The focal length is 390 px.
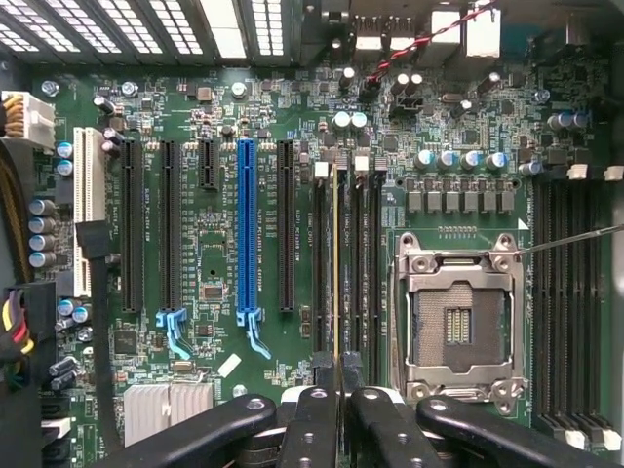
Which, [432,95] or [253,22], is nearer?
[253,22]

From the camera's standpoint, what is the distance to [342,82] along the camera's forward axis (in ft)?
0.675

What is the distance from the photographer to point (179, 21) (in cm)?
16.5

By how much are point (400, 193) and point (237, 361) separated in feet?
0.421

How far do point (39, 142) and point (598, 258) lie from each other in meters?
0.307

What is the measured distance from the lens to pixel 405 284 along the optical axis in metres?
0.212

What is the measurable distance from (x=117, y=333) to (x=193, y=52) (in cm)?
15.3

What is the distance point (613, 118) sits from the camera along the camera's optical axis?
0.217 m

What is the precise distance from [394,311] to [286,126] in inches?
4.63

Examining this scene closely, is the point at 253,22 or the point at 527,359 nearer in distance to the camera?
the point at 253,22

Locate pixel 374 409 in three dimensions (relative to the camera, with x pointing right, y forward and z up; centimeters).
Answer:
(1.6, 9.8, -4.4)

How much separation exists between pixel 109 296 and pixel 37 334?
0.118 feet

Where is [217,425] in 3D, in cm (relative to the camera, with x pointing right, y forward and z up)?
(-2.2, 8.8, -4.3)

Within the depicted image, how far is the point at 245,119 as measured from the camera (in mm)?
209

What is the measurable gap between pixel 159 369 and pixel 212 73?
164mm

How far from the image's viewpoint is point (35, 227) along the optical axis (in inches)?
7.73

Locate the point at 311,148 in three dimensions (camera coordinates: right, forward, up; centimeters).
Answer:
(0.0, 21.1, 4.9)

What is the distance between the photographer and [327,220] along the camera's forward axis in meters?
0.209

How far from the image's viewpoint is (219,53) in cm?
19.6

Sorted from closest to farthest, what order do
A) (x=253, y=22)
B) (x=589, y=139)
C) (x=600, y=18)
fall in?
(x=253, y=22) → (x=600, y=18) → (x=589, y=139)

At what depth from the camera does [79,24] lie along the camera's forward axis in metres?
0.168

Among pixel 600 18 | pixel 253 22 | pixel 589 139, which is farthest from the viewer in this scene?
pixel 589 139
